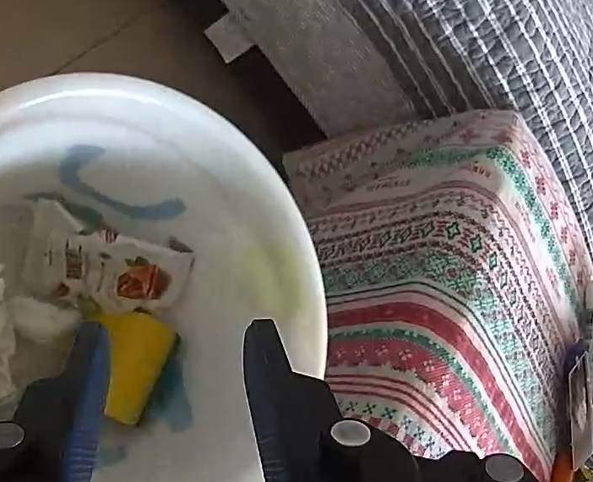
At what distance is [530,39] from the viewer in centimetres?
41.8

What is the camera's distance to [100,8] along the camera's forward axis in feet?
1.777

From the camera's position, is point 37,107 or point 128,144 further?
point 128,144

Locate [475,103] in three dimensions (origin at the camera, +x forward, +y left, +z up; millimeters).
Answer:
(462, -174, 124)

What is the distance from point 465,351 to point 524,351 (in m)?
0.096

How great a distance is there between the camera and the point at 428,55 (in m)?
0.456

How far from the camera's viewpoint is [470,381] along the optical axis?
0.959 feet

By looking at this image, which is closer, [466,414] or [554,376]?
[466,414]

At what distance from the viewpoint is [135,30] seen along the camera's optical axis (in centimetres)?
57.1

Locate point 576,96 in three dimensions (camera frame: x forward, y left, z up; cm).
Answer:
(44.8, -28.5, 13.2)

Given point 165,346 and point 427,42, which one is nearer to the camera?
point 165,346

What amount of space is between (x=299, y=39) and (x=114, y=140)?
33.6 centimetres

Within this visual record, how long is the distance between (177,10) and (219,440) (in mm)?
558

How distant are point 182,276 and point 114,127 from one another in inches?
4.13

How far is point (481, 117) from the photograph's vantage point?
0.428 m

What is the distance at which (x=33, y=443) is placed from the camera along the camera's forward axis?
0.235 ft

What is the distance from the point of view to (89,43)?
525 mm
